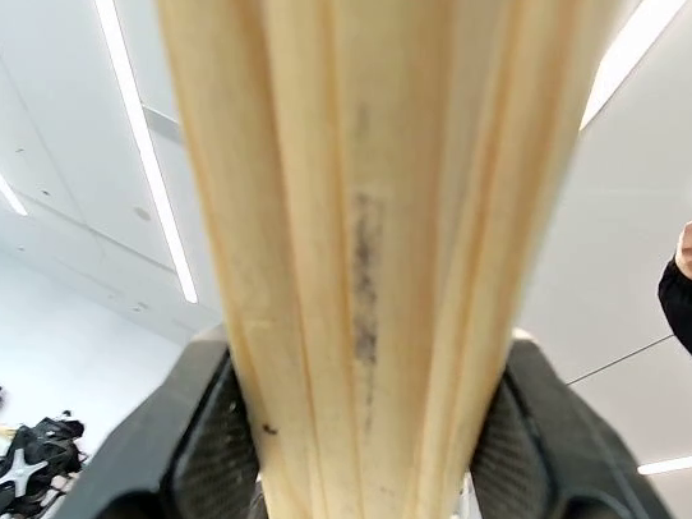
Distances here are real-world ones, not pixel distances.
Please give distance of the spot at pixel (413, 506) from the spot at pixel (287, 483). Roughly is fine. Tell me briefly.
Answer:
Straight line: 26 millimetres.
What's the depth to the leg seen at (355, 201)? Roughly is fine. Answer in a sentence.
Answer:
That's 52 millimetres.
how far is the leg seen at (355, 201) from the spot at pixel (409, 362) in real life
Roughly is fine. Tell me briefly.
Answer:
Estimated: 27 millimetres.
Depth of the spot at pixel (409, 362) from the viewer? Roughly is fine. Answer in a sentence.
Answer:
It's roughly 60 millimetres from the lens.
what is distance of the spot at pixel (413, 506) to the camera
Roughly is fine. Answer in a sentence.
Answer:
It's roughly 74 millimetres from the lens.
